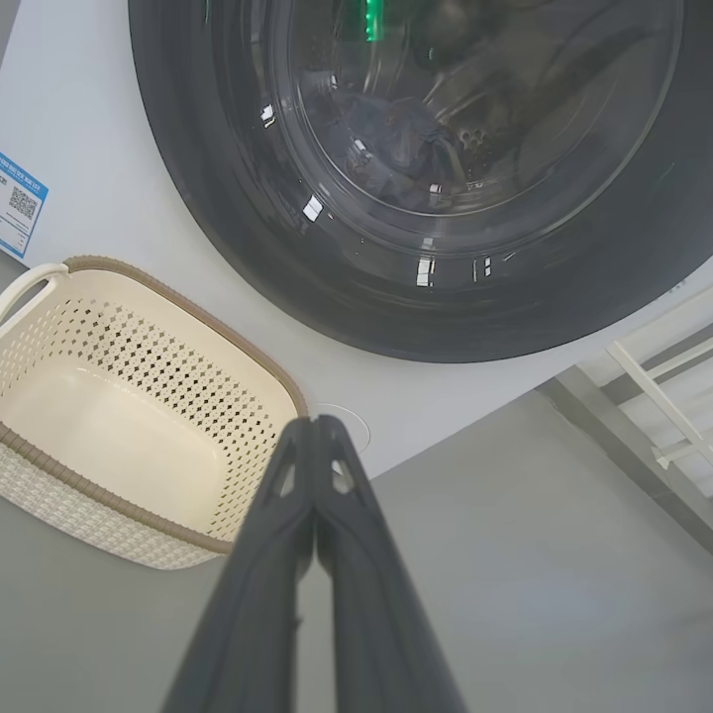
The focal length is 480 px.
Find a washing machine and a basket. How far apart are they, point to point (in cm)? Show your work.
Washing machine: pixel (465, 166), depth ≈ 42.3 cm
Basket: pixel (131, 407), depth ≈ 54.4 cm
Offset in the image plane ≈ 41.3 cm
Depth offset = 54.4 − 42.3 = 12.1 cm
Total distance = √(offset in the image plane² + depth offset²) = √(41.3² + 12.1²) = 43.0 cm
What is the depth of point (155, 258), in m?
0.489
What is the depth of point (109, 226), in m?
0.475
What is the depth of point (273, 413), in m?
0.539
